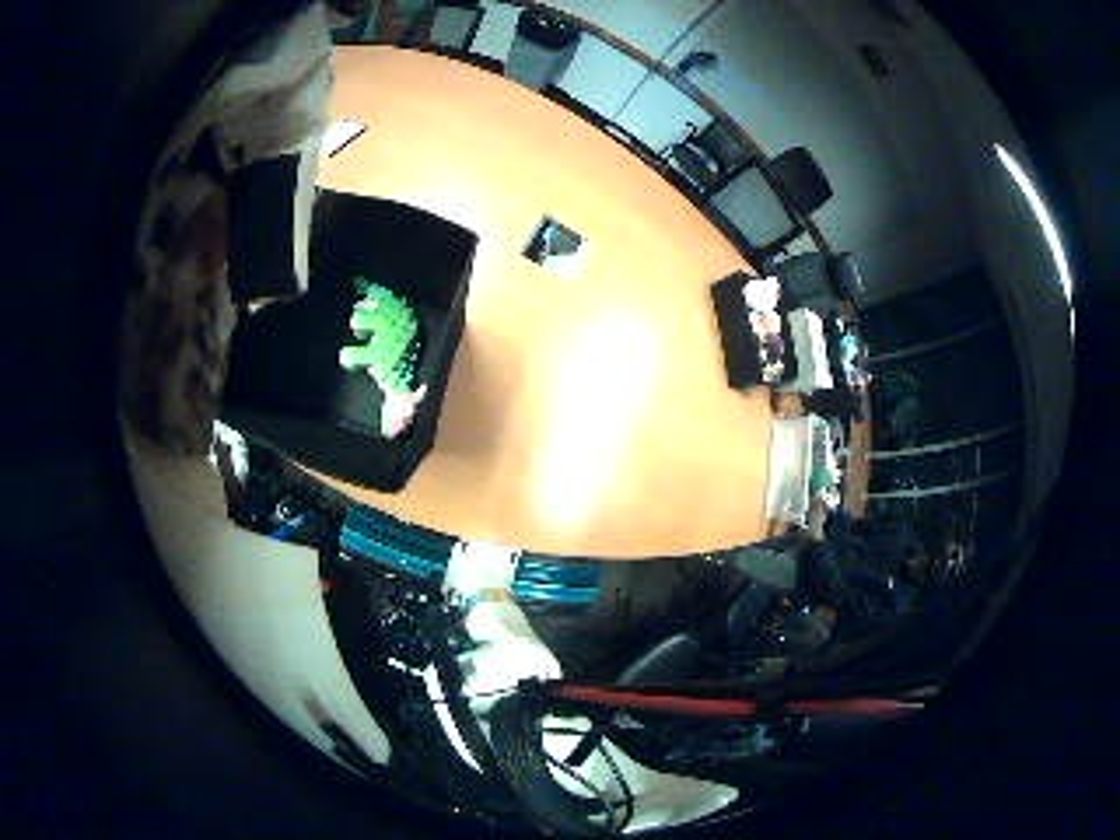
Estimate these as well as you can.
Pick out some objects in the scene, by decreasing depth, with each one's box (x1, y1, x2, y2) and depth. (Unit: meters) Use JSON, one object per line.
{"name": "black office chair", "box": [710, 147, 833, 266], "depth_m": 2.109}
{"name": "black office chair", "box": [662, 119, 752, 196], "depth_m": 1.815}
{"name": "white plush toy", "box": [742, 276, 780, 312], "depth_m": 0.874}
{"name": "black storage bin", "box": [710, 273, 798, 388], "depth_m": 0.800}
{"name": "small dark square object", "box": [522, 217, 584, 266], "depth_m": 0.632}
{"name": "green dinosaur toy", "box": [340, 276, 427, 438], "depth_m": 0.365}

